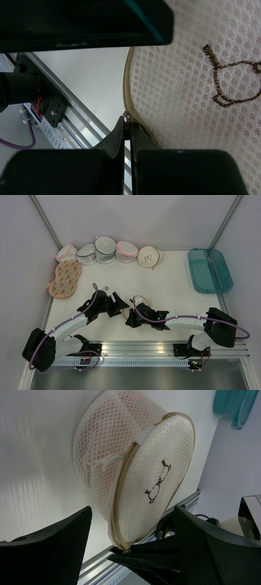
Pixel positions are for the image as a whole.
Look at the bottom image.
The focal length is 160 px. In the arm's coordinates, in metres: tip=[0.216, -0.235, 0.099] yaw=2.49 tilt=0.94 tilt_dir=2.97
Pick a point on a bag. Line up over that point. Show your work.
Bag: pixel (134, 471)
Going straight down, the gripper lands at: (126, 505)
Error right in the picture ≈ 0.009 m
Error up in the picture ≈ 0.033 m
Picture right, in the arm's axes = (cos(yaw), sin(yaw)) = (cos(2.49), sin(2.49)) = (-0.795, 0.606)
Picture up, in the arm's axes = (-sin(yaw), cos(yaw)) = (-0.606, -0.795)
Move = error right × picture right + error up × picture up = 0.009 × (-0.795, 0.606) + 0.033 × (-0.606, -0.795) = (-0.027, -0.021) m
Target = tip + move = (0.216, -0.235) + (-0.027, -0.021) = (0.189, -0.256) m
Distance to move = √((-0.027)² + (-0.021)²) = 0.034 m
Lined up already (within 0.02 m)? 0.034 ≥ 0.02, so no
